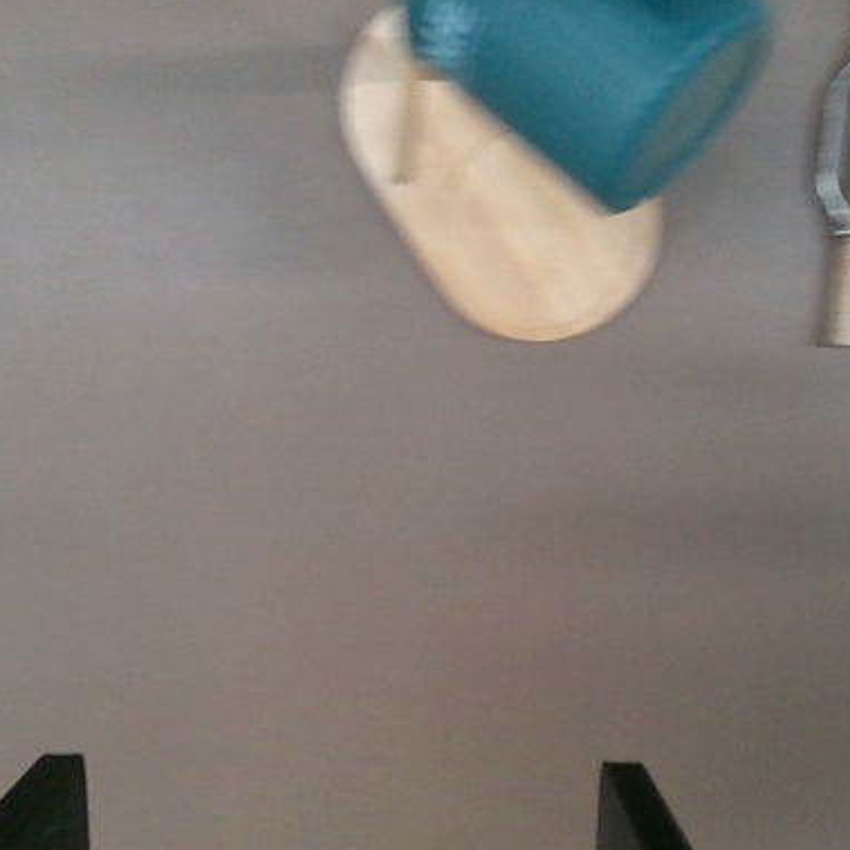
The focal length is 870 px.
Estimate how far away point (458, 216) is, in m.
0.523
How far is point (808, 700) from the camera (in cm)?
59.1
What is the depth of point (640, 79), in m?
0.274
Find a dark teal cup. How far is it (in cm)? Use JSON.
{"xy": [613, 48], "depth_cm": 27.4}
